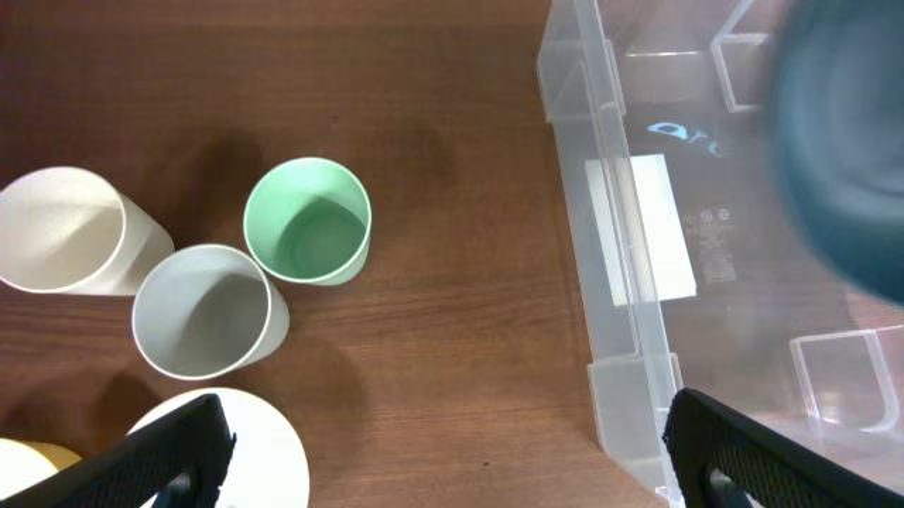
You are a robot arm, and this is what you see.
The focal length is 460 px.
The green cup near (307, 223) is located 287 millimeters from the end effector's fingertips.
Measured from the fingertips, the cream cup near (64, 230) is 336 millimeters away.
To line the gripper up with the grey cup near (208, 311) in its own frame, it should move 175 millimeters left and 107 millimeters down.
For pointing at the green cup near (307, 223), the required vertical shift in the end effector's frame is down.
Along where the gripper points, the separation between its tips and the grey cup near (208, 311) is 204 millimeters.
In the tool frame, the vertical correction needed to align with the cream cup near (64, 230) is 46 millimeters down.
